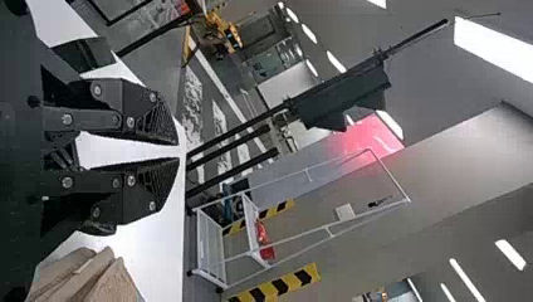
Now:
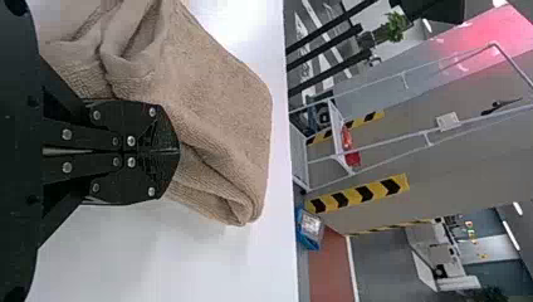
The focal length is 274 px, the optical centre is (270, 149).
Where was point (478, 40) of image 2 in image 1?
[358, 142]
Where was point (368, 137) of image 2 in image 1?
[281, 227]
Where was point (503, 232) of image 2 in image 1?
[408, 289]
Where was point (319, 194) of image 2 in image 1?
[237, 291]
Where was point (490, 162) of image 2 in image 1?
[380, 249]
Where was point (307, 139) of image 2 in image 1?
[223, 229]
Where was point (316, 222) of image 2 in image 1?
out of view
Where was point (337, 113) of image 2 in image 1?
[251, 205]
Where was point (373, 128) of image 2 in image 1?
[286, 218]
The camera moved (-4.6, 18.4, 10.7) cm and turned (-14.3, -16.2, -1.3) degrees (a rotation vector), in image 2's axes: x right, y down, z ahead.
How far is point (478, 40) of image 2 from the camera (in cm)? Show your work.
Same point in image 1: (358, 142)
Lens distortion: small
With the camera's turn undone = (358, 142) rotated by (14.3, 16.2, 1.3) degrees = (462, 68)
Disparity in y = 68 − 40 = 28 px
Pixels from centre = 68 − 149 = -81 px
Depth = (focal length × move down − pixels from centre × move ahead) / disparity = (274 × 18.4 − (-81) × 10.7) / 28 = (5041.6 − (-866.7)) / 28 = 5908.3 / 28 = 211.0 cm
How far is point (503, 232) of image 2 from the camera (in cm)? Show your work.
Same point in image 1: (408, 289)
Lens distortion: small
With the camera's turn undone = (408, 289) rotated by (14.3, 16.2, 1.3) degrees = (499, 234)
Disparity in x = 499 − 503 = -4 px, too small to triangulate
Estimated depth ≈ 964.5 cm
